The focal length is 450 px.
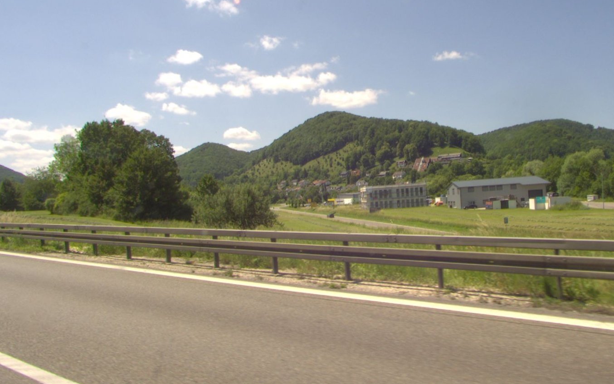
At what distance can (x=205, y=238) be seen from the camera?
45.3 feet

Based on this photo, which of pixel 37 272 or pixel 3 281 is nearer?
pixel 3 281

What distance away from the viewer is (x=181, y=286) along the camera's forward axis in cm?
895

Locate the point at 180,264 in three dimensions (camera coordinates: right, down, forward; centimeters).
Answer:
(-341, 189, 1237)

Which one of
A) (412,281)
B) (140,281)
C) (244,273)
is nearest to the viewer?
(412,281)

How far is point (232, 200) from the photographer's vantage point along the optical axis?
58.0m

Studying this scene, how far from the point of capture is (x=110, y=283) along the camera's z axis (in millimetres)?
9493

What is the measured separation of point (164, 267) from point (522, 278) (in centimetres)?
854

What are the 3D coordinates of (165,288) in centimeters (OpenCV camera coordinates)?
(-266, 177, 866)

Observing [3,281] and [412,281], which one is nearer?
[412,281]

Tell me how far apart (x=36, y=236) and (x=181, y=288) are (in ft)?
38.3

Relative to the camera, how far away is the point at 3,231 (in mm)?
19798

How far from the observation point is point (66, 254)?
604 inches

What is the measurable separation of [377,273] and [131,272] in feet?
19.5

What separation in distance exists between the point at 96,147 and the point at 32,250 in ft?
216

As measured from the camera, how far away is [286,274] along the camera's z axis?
33.4ft

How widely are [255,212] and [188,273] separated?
4838 centimetres

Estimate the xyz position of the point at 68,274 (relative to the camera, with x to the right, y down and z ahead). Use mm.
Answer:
(-5482, 1847, 10714)

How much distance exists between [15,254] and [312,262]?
11.0m

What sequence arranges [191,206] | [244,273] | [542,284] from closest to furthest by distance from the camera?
1. [542,284]
2. [244,273]
3. [191,206]

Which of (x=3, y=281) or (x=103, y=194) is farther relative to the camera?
(x=103, y=194)

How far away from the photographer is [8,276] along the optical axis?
10.7 metres

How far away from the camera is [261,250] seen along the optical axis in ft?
33.3
